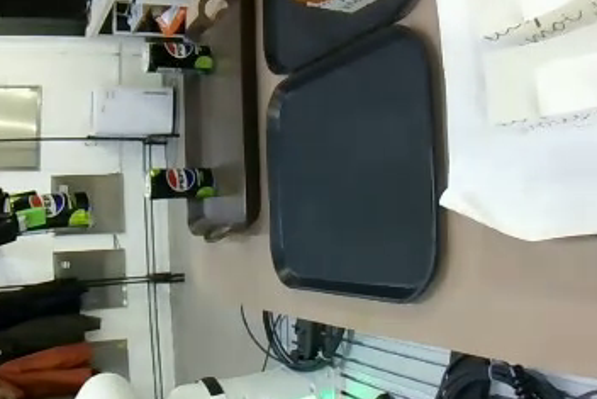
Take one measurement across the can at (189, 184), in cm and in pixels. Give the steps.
Real size ≈ 11.7 cm
Edge pixels: (146, 184), (214, 184)
Apparent size = 214 - 146 = 68 px
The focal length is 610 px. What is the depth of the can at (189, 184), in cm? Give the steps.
Distance = focal length × real size / apparent size = 610 × 11.7 / 68 = 105.0 cm
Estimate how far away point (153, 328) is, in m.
5.012
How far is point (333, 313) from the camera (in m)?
0.717
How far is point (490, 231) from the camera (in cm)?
48.6
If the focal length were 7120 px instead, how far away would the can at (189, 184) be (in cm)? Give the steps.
Distance = focal length × real size / apparent size = 7120 × 11.7 / 68 = 1225.1 cm
